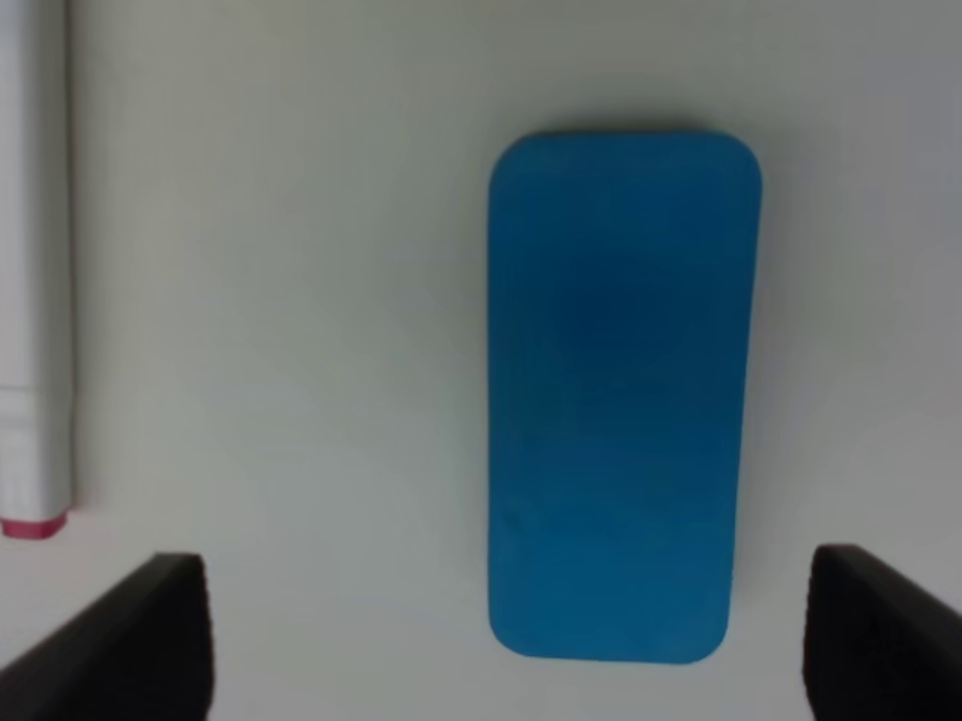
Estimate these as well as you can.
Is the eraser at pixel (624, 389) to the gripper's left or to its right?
Right

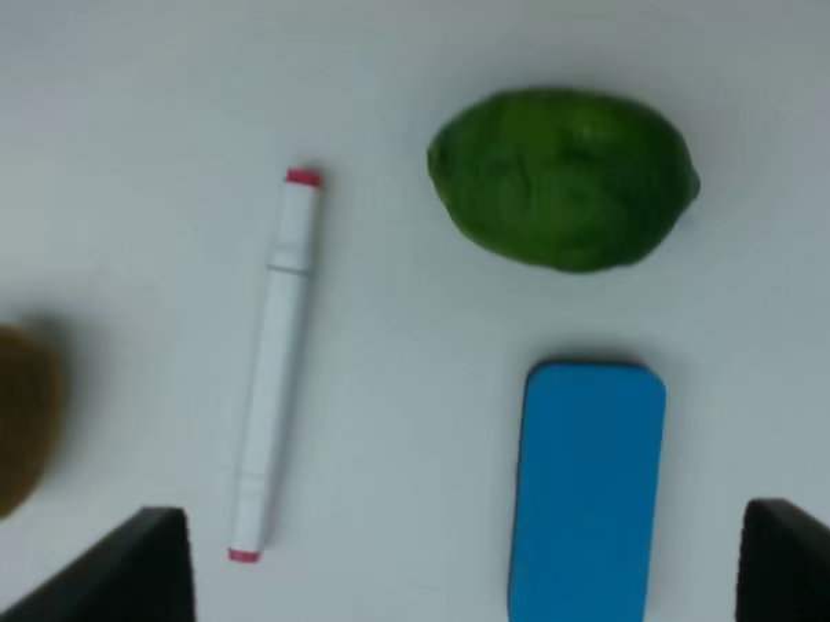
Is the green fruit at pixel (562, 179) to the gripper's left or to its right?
Right

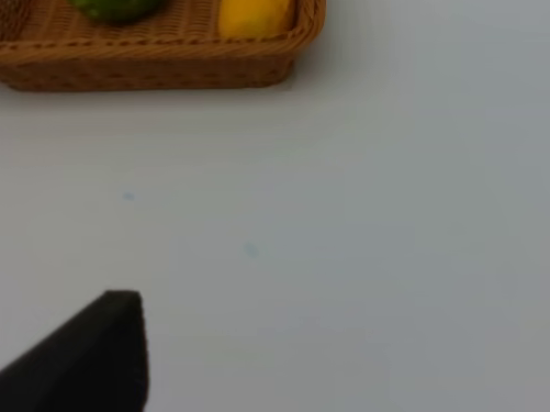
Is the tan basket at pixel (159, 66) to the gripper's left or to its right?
Left

